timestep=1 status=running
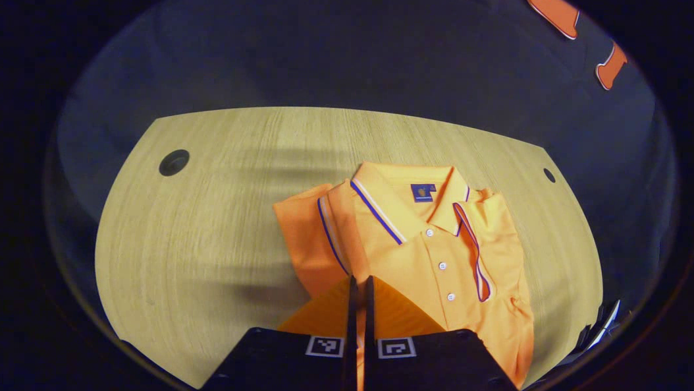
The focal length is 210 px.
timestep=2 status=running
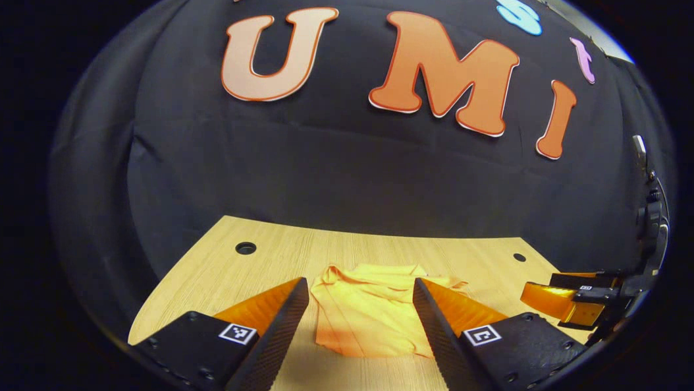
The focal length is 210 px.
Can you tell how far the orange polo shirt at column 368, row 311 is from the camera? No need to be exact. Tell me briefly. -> Estimated at 0.33 m.
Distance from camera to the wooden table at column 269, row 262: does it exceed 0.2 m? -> Yes
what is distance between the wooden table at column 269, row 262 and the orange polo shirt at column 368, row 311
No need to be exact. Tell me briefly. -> About 0.26 m.
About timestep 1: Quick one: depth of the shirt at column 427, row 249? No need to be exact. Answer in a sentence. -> It's 0.22 m away.
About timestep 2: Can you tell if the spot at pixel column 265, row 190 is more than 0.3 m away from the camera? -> Yes
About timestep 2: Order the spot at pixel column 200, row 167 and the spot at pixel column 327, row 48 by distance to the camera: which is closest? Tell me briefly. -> The spot at pixel column 327, row 48, it seems.
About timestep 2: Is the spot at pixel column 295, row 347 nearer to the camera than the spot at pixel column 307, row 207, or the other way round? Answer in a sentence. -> Pretty sure it's the spot at pixel column 295, row 347.
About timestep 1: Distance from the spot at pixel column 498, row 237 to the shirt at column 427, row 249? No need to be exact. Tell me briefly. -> Approximately 0.12 m.
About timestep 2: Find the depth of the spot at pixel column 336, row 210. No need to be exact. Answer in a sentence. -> That's 0.57 m.
